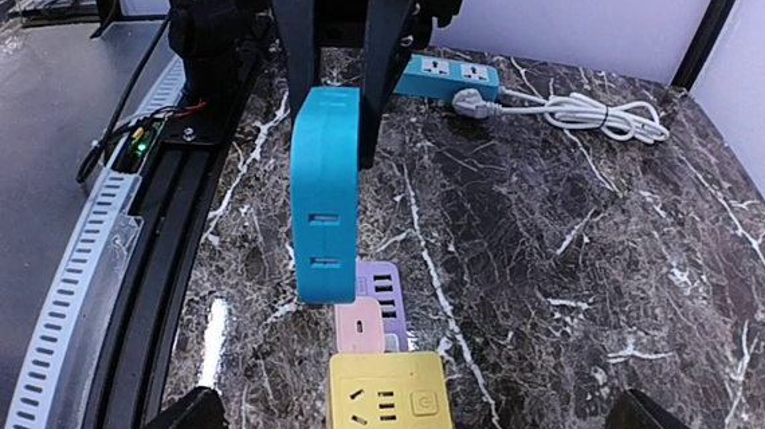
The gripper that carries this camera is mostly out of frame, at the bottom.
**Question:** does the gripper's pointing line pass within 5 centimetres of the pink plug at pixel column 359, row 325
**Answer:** No

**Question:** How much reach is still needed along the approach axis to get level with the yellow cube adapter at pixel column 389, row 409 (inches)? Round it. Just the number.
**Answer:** 3

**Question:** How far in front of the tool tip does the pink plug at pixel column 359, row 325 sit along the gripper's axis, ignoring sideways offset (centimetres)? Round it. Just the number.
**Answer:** 14

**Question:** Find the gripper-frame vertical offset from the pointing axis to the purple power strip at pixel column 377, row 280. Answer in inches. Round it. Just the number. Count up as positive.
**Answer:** -5

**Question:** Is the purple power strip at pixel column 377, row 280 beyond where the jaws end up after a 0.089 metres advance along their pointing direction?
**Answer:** Yes

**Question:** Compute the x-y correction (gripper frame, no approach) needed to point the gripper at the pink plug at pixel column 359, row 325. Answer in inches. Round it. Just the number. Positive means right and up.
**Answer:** -1, -4

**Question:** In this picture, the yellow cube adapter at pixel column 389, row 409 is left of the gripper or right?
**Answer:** left

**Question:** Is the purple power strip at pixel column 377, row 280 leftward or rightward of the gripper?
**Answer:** left

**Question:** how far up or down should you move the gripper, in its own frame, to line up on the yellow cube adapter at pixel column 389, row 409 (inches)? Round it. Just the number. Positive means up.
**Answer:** -4

